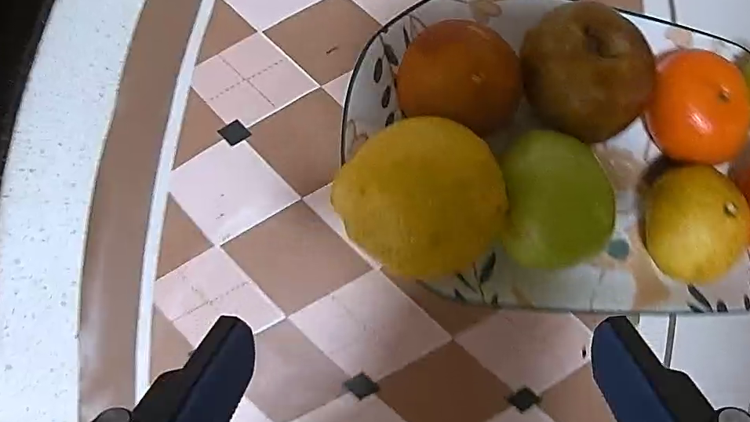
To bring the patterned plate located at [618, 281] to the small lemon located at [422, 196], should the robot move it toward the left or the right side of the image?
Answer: left
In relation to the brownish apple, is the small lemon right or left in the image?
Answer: left
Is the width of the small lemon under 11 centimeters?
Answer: yes
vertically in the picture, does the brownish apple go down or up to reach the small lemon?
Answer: down
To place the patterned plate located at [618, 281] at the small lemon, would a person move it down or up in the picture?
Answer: up
